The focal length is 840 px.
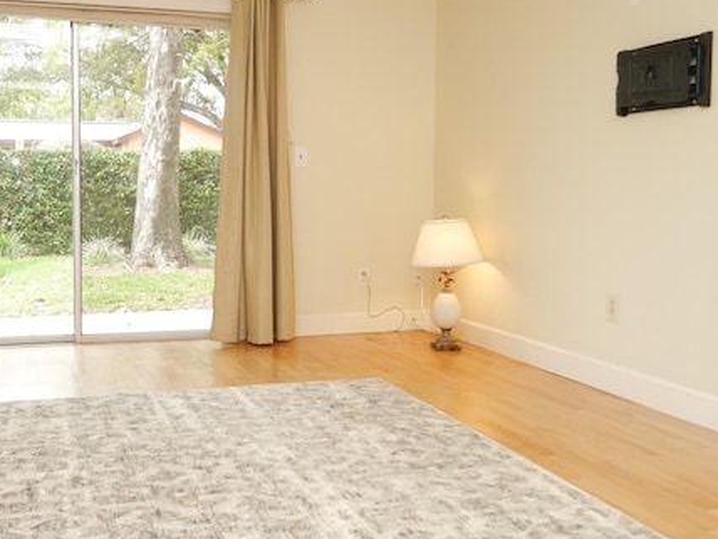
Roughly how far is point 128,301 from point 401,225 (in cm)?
176

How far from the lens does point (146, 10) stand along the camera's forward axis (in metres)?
4.65

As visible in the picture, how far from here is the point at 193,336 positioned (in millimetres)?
4995

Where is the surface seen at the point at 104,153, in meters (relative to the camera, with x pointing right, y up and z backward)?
(-1.47, 0.67, -4.77)

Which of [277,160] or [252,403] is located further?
[277,160]

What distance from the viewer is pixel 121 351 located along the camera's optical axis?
4575mm

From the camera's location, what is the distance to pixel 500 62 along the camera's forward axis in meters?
4.62

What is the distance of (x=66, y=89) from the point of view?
15.4 ft

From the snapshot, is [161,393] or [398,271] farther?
[398,271]

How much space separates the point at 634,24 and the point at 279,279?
234 cm

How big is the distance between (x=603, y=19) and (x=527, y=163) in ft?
2.81

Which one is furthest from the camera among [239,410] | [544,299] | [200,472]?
[544,299]

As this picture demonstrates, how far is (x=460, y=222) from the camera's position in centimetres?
473

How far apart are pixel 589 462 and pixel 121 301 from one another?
3.05 metres

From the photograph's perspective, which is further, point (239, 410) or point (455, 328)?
point (455, 328)

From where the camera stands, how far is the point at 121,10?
462 centimetres

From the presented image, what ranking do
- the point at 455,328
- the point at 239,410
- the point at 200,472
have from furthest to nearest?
the point at 455,328 > the point at 239,410 > the point at 200,472

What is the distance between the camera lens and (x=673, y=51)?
334 centimetres

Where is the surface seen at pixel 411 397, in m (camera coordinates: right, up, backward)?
(0.22, -0.54, -3.62)

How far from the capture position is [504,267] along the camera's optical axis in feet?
15.2

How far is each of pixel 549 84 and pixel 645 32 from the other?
710mm

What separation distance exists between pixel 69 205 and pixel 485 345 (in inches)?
98.9

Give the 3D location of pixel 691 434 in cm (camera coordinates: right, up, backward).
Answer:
(122, -60, -319)
